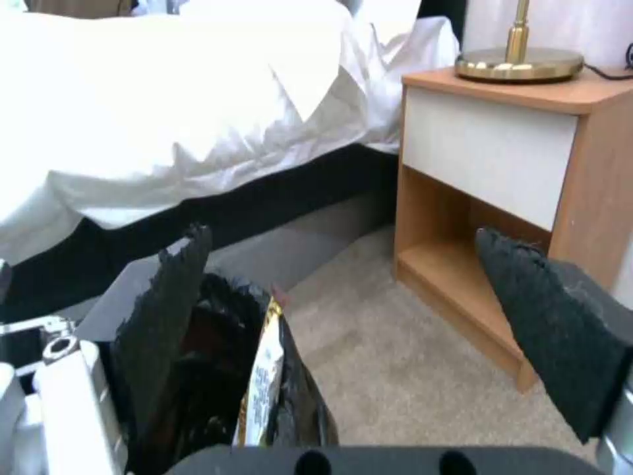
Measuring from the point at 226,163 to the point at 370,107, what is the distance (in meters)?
0.385

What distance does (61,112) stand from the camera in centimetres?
48.1

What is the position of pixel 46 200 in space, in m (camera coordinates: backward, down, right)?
(-0.489, -0.044, -0.413)

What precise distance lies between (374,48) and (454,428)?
676mm

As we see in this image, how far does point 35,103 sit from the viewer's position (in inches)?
18.34

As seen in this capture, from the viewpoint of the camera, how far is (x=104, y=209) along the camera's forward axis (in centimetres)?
54.7

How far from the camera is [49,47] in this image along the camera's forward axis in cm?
48.4

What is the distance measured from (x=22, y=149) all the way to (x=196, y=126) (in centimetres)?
24.6

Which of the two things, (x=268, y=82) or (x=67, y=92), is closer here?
(x=67, y=92)

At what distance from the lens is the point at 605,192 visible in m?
0.577

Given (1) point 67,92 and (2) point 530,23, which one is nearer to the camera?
(1) point 67,92

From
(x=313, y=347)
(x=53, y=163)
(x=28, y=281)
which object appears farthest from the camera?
(x=313, y=347)

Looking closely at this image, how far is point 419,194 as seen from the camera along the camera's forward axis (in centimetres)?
90.5

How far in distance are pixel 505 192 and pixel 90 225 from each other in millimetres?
773

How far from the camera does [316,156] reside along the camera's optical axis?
749mm

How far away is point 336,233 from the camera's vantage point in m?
1.047

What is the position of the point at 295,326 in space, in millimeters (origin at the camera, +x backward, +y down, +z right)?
(-846, 172, -56)

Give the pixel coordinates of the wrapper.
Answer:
(262, 377)
